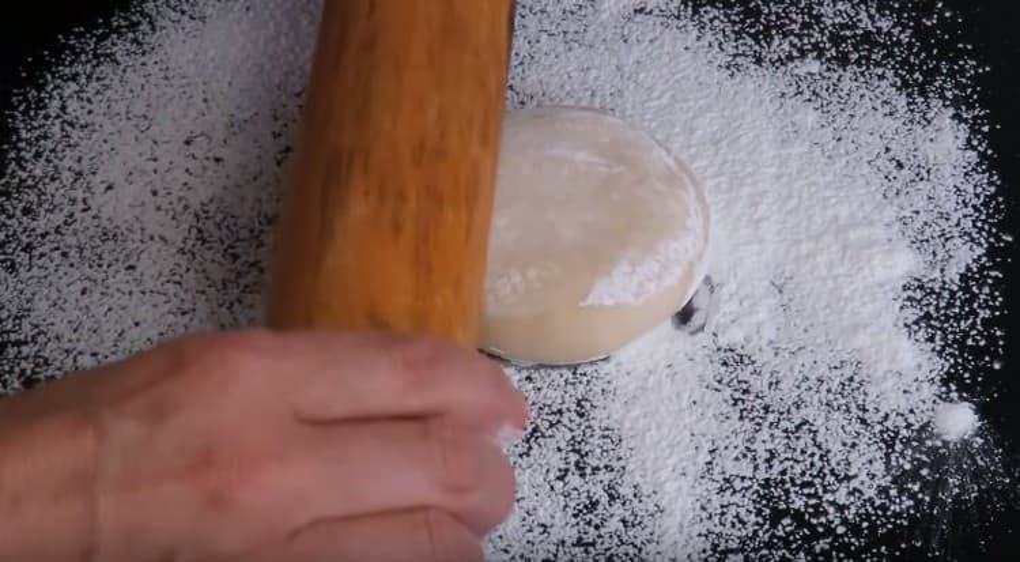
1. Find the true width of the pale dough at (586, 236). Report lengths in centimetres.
Approx. 5.8 centimetres.
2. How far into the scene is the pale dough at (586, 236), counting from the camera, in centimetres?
Approx. 34.5 centimetres.
